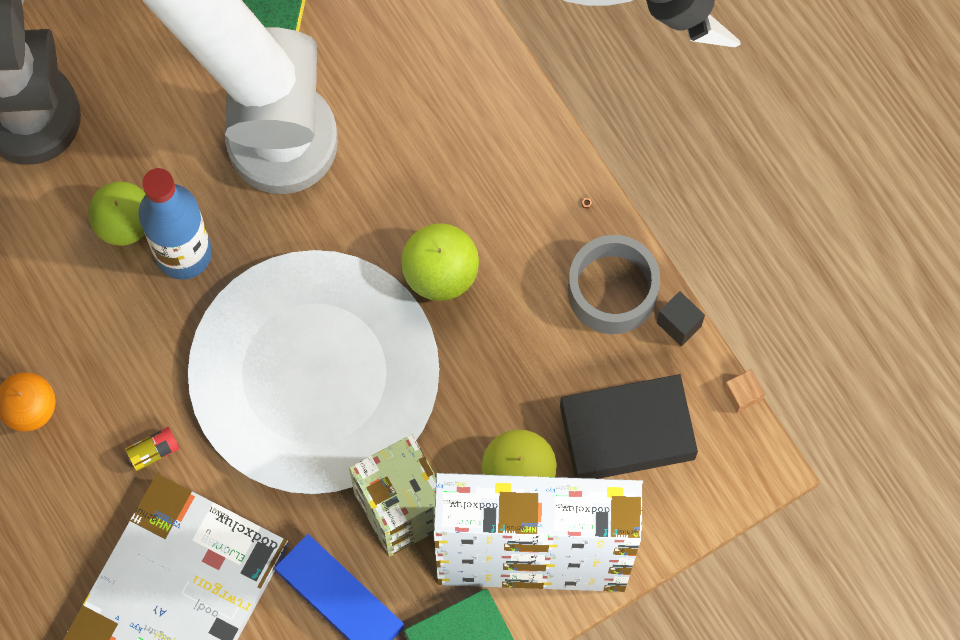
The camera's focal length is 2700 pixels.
In this image, the depth of the bottle @ 173,226 is roughly 267 cm.
Of the surface at 770,267 and the cube @ 744,391, the shallower in depth is the cube @ 744,391.
Looking at the surface at 857,239 and the box @ 628,428, the one further back is the surface at 857,239.
The distance from the surface at 595,540 to the surface at 956,186 is 145 cm.
From the lens, the surface at 410,161 is about 285 cm away.
The photo places the surface at 595,540 at a depth of 247 cm.
